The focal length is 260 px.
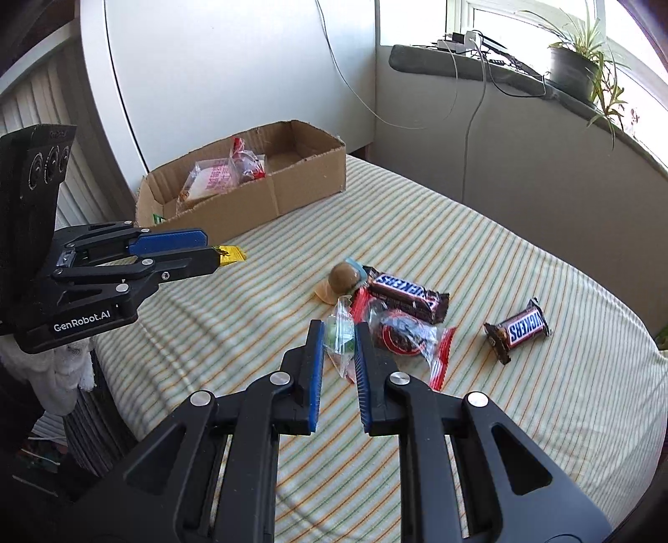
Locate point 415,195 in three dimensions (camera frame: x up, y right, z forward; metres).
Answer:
(0.087, 0.103, 0.313)

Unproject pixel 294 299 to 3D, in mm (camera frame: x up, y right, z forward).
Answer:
(-32, -35, 221)

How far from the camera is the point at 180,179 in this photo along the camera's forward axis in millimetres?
328

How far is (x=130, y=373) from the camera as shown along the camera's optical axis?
0.165 m

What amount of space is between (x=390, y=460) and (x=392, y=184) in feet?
1.022

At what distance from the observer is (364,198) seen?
0.313 meters

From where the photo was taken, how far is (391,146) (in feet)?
2.279

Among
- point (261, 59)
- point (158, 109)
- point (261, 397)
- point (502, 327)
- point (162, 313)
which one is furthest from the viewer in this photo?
point (261, 59)

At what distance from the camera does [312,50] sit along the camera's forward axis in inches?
15.82

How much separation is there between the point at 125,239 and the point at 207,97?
1.061ft

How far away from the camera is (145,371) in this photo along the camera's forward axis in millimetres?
167

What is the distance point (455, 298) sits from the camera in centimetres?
21.3

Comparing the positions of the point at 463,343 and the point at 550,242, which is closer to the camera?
the point at 463,343

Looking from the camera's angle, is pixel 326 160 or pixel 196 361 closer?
pixel 196 361

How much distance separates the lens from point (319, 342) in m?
0.099

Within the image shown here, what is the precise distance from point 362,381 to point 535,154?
617 mm

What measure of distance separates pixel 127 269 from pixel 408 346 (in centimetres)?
17.4

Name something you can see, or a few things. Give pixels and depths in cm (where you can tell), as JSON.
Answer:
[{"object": "round brown snack", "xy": [345, 277], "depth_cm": 21.0}, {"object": "red-and-clear packet", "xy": [411, 334]}, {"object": "green sweet", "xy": [340, 334], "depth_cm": 11.5}]
